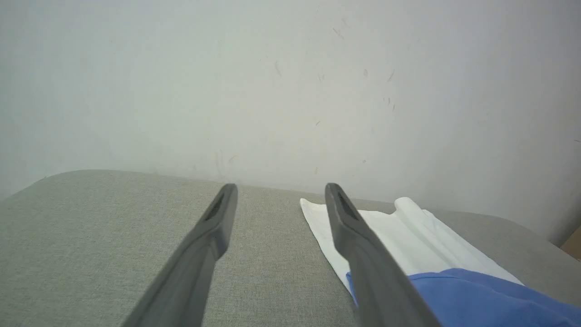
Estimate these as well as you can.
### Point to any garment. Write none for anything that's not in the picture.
(426, 235)

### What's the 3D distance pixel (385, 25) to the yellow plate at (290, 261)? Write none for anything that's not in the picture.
none

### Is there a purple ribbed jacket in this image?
No

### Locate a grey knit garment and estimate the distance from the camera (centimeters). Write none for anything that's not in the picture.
none

